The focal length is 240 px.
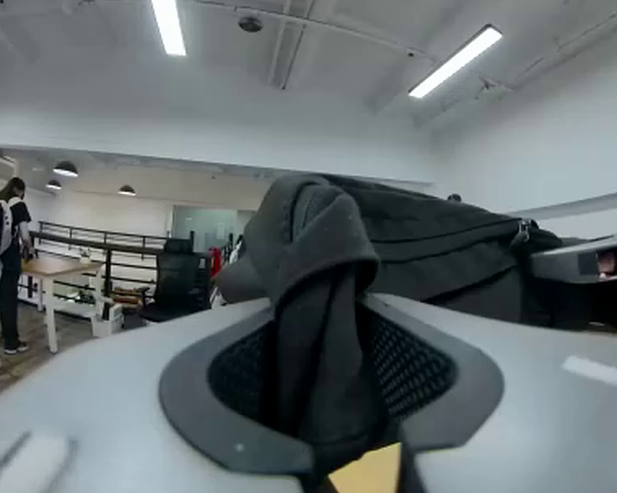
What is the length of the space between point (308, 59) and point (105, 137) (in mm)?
2938

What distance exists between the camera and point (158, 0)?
1049 millimetres

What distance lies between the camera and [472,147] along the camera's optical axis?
3.19 metres

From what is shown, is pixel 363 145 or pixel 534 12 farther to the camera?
pixel 363 145

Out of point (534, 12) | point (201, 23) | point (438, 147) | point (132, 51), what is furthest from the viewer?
point (438, 147)

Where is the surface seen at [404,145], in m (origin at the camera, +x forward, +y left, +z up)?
(3.773, -1.670, 1.694)

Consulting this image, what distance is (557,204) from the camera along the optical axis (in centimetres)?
217.7

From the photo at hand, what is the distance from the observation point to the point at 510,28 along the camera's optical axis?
4.903 ft

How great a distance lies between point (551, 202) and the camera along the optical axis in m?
2.26

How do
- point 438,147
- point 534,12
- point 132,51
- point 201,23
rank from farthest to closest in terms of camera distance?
point 438,147 > point 132,51 > point 201,23 > point 534,12

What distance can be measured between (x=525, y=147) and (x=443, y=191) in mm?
1556

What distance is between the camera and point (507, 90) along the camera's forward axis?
239.7 centimetres

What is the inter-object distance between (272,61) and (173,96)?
150.8 cm

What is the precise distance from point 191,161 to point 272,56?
183.2cm

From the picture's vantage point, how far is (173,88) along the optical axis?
276.5cm

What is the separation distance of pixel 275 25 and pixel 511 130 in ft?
11.67

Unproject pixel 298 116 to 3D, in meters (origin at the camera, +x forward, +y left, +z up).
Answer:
(3.278, 0.173, 1.910)

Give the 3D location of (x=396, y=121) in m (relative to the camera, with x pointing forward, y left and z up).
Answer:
(3.723, -1.550, 2.151)

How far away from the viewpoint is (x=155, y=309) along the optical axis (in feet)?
8.02

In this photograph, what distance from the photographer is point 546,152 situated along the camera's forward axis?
217.2 centimetres

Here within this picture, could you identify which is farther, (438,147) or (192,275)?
(438,147)

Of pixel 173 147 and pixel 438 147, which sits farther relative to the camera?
pixel 438 147

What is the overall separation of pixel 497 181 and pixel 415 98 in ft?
6.04
